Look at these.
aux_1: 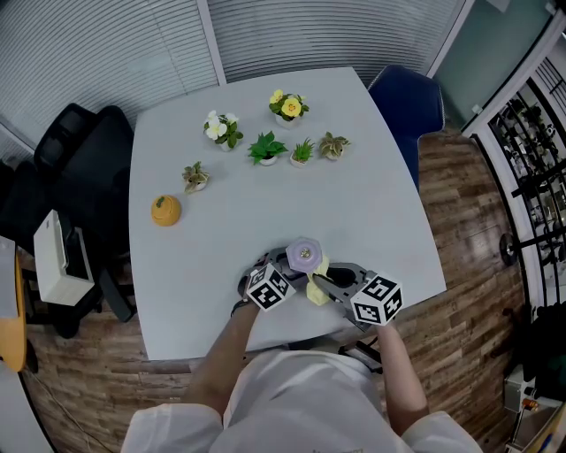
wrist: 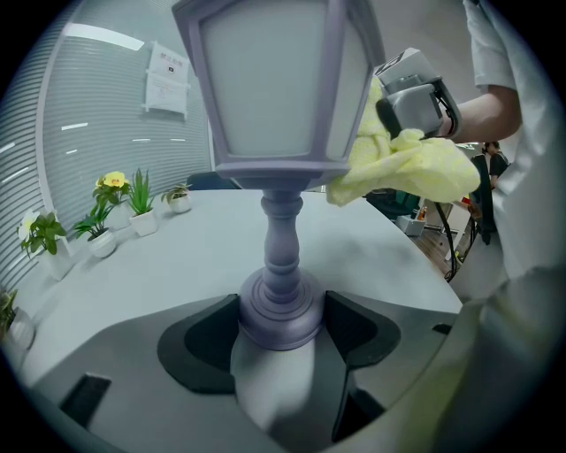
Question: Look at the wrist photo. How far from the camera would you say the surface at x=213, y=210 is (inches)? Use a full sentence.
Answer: The surface at x=213, y=210 lies at roughly 12.9 inches from the camera.

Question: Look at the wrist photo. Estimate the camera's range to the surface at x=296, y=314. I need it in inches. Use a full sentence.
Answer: The surface at x=296, y=314 lies at roughly 3.1 inches from the camera.

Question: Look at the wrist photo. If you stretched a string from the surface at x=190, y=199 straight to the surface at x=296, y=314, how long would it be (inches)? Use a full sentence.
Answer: Between the surface at x=190, y=199 and the surface at x=296, y=314, the distance is 15.4 inches.

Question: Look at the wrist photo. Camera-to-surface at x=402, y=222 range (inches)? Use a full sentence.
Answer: The depth at the surface at x=402, y=222 is 52.8 inches.

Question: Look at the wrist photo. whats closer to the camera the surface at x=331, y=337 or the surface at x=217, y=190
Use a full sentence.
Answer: Weighing the surface at x=331, y=337 against the surface at x=217, y=190 for camera distance, the nearer is the surface at x=331, y=337.

